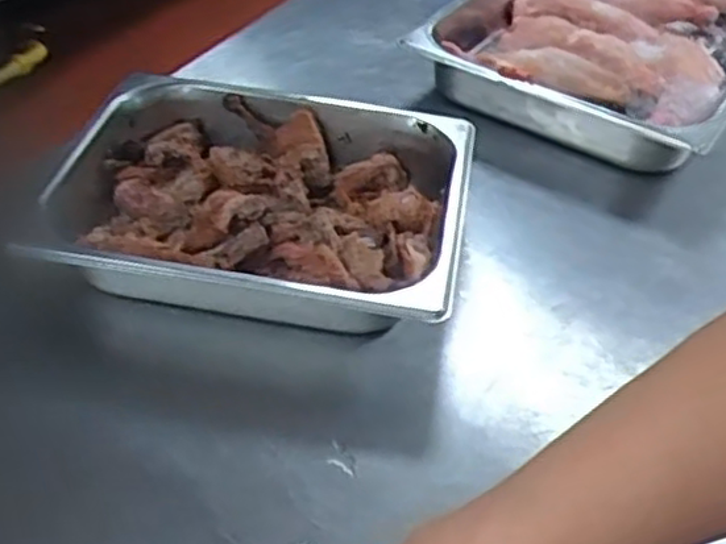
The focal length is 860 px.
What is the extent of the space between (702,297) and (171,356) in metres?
0.429

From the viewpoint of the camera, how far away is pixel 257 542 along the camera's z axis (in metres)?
0.519

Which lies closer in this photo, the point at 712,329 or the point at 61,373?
the point at 712,329

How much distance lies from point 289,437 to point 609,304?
0.289m

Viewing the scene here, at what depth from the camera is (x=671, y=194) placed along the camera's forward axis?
2.682ft

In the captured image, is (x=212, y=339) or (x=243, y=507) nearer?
(x=243, y=507)

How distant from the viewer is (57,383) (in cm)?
62.3

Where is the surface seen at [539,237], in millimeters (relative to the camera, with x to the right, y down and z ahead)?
(154, -30, 755)

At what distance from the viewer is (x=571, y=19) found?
977 millimetres

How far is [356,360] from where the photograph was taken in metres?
0.636

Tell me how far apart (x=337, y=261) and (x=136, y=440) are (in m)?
0.194

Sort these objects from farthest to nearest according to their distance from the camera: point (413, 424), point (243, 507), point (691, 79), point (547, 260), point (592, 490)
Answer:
point (691, 79) → point (547, 260) → point (413, 424) → point (243, 507) → point (592, 490)

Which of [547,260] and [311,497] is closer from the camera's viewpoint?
[311,497]

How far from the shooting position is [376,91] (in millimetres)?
933

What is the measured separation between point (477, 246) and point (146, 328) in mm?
280

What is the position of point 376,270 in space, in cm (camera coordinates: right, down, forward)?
(1.0, -0.1, 64.8)

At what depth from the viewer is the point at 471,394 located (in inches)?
24.11

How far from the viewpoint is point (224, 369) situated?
2.073ft

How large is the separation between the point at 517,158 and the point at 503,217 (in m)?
0.098

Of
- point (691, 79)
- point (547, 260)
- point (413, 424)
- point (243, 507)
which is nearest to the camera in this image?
point (243, 507)

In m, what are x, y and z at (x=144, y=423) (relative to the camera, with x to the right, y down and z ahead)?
(-0.148, 0.102, 0.579)

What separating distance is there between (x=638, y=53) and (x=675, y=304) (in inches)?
13.77

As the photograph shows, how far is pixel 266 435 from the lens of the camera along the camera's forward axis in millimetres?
580
